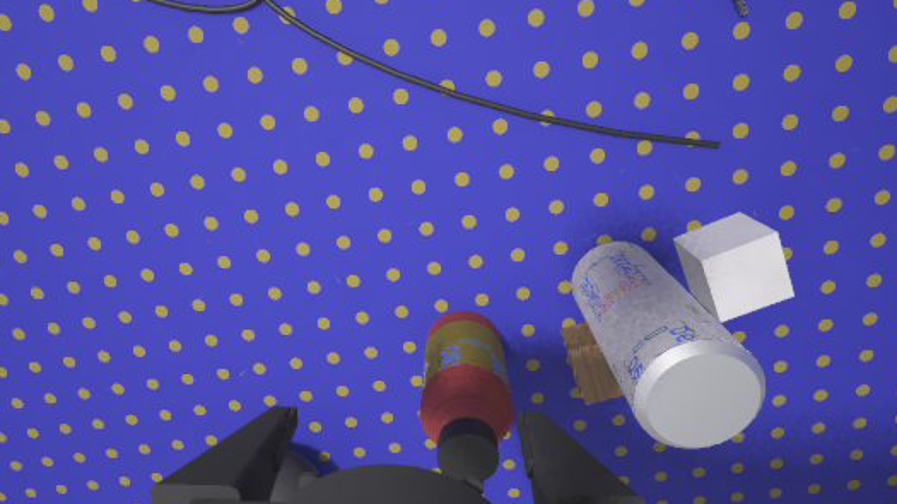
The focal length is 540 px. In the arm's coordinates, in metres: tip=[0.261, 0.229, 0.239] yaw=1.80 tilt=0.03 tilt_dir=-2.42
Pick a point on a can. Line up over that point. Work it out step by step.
Can: pixel (667, 349)
Where the gripper would land: (430, 233)
Gap right in the picture ≈ 0.101 m
Gap up in the picture ≈ -0.007 m
Picture right, in the arm's axes = (cos(yaw), sin(yaw)) = (cos(1.80), sin(1.80)) = (-0.227, 0.974)
Picture up, in the arm's axes = (-sin(yaw), cos(yaw)) = (-0.974, -0.227)
Move = gap right × picture right + gap up × picture up = 0.101 × (-0.227, 0.974) + (-0.007) × (-0.974, -0.227) = (-0.016, 0.100) m
Goal = tip + move = (0.261, 0.229) + (-0.016, 0.100) = (0.245, 0.329) m
Distance to move = √((-0.016)² + 0.100²) = 0.101 m
Lined up before the move (within 0.02 m)? 0.101 ≥ 0.02, so no
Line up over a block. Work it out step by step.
Block: pixel (590, 364)
Where the gripper would land: (430, 233)
Gap right in the picture ≈ 0.101 m
Gap up in the picture ≈ -0.074 m
Picture right, in the arm's axes = (cos(yaw), sin(yaw)) = (cos(1.80), sin(1.80)) = (-0.227, 0.974)
Picture up, in the arm's axes = (-sin(yaw), cos(yaw)) = (-0.974, -0.227)
Move = gap right × picture right + gap up × picture up = 0.101 × (-0.227, 0.974) + (-0.074) × (-0.974, -0.227) = (0.049, 0.115) m
Goal = tip + move = (0.261, 0.229) + (0.049, 0.115) = (0.310, 0.344) m
Distance to move = √(0.049² + 0.115²) = 0.125 m
Lined up before the move (within 0.02 m)? 0.125 ≥ 0.02, so no
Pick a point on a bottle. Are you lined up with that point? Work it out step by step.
Bottle: pixel (465, 395)
Where the gripper would land: (430, 233)
Gap right in the picture ≈ 0.022 m
Gap up in the picture ≈ -0.059 m
Picture right, in the arm's axes = (cos(yaw), sin(yaw)) = (cos(1.80), sin(1.80)) = (-0.227, 0.974)
Picture up, in the arm's axes = (-sin(yaw), cos(yaw)) = (-0.974, -0.227)
Move = gap right × picture right + gap up × picture up = 0.022 × (-0.227, 0.974) + (-0.059) × (-0.974, -0.227) = (0.052, 0.035) m
Goal = tip + move = (0.261, 0.229) + (0.052, 0.035) = (0.313, 0.264) m
Distance to move = √(0.052² + 0.035²) = 0.063 m
Lined up (within 0.02 m)? 0.063 ≥ 0.02, so no
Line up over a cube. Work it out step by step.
Cube: pixel (733, 265)
Where the gripper would land: (430, 233)
Gap right in the picture ≈ 0.169 m
Gap up in the picture ≈ -0.003 m
Picture right, in the arm's axes = (cos(yaw), sin(yaw)) = (cos(1.80), sin(1.80)) = (-0.227, 0.974)
Picture up, in the arm's axes = (-sin(yaw), cos(yaw)) = (-0.974, -0.227)
Move = gap right × picture right + gap up × picture up = 0.169 × (-0.227, 0.974) + (-0.003) × (-0.974, -0.227) = (-0.035, 0.165) m
Goal = tip + move = (0.261, 0.229) + (-0.035, 0.165) = (0.226, 0.394) m
Distance to move = √((-0.035)² + 0.165²) = 0.169 m
Lined up before the move (within 0.02 m)? 0.169 ≥ 0.02, so no
